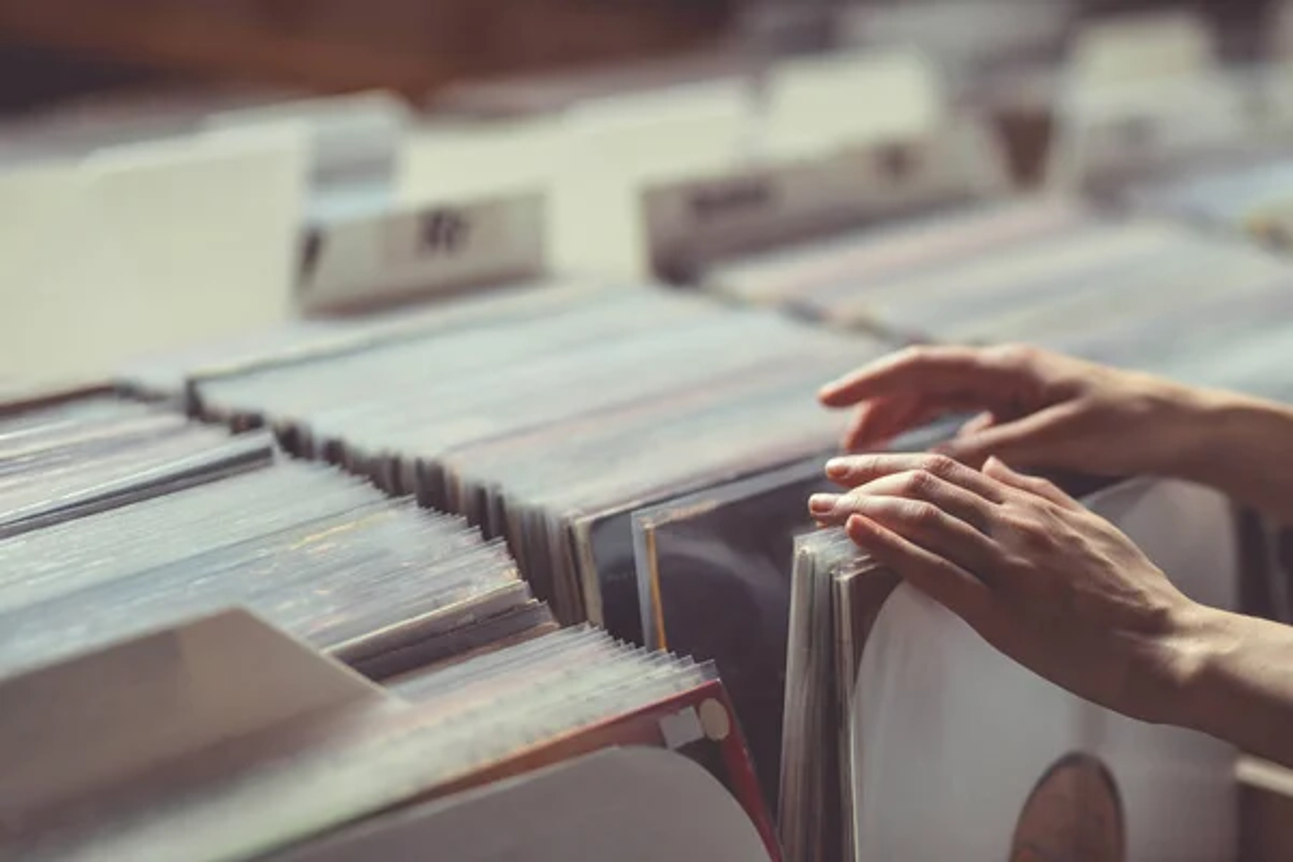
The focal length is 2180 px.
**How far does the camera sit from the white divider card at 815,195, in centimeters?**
The camera is 172.9 centimeters from the white divider card at 815,195.

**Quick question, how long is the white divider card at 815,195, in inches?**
It comes to about 11.0 inches.

